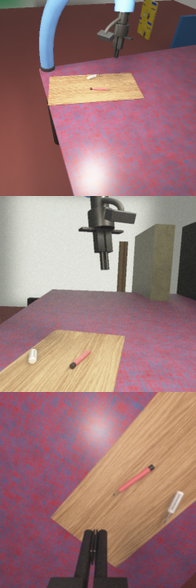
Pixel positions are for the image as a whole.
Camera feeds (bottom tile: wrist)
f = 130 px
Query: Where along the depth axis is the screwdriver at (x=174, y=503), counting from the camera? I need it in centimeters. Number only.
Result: 30.6
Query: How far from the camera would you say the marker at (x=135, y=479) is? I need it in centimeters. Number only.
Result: 30.7
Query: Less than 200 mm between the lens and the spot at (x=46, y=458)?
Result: No
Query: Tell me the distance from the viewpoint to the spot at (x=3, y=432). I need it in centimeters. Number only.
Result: 33.3
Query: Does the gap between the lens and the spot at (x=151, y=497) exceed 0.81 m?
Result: No
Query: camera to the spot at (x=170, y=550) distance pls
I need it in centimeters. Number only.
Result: 35.8
